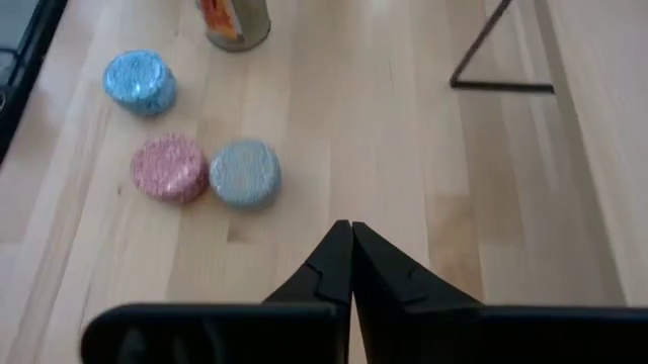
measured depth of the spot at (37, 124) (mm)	341
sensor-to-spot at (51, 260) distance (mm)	293
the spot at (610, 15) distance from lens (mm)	210
